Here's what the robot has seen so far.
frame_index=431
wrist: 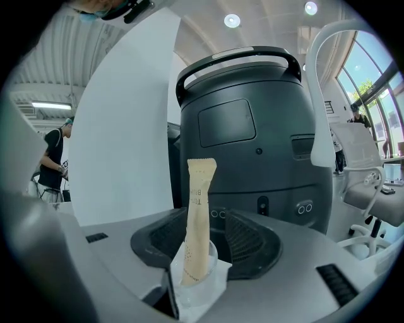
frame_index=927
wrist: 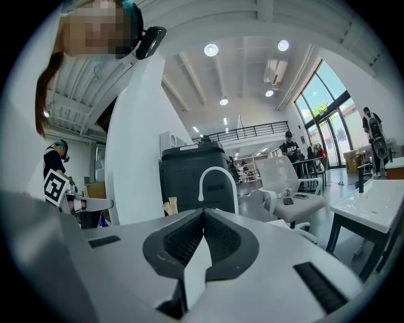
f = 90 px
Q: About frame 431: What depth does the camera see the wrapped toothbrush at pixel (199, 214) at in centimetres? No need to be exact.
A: 11 cm
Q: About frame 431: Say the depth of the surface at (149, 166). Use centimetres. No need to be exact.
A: 22 cm
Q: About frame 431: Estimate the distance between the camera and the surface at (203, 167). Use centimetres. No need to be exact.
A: 12 cm
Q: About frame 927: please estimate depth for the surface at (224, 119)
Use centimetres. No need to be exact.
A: 557 cm
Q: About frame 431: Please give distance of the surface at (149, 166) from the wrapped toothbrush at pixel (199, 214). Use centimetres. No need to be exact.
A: 18 cm
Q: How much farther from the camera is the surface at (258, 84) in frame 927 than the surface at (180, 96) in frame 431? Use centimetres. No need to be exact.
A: 341 cm
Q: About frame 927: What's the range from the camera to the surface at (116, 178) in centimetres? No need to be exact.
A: 41 cm
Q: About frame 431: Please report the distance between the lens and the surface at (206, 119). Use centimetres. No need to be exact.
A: 27 cm
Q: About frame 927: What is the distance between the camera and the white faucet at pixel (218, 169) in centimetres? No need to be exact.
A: 44 cm
